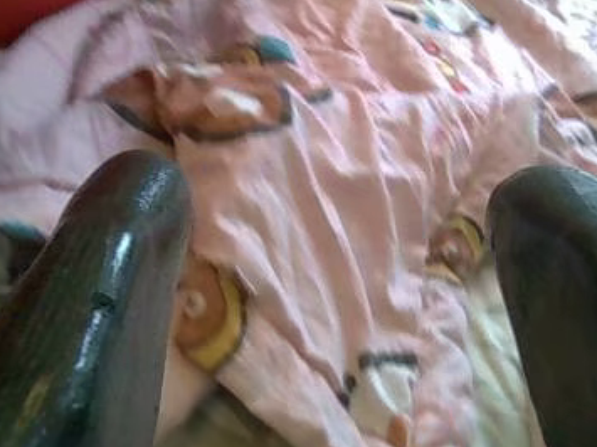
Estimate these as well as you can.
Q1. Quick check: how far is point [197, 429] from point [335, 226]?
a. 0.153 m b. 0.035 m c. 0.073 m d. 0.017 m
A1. a

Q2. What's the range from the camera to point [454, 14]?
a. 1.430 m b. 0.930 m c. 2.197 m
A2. b

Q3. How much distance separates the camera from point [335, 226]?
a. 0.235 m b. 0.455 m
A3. b

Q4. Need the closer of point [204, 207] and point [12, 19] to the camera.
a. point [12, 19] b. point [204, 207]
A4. b

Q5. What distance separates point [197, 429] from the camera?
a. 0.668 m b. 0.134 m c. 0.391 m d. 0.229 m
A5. c

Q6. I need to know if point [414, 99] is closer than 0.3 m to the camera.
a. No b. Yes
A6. a

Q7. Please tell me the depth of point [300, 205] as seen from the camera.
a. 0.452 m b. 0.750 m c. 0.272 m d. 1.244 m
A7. a

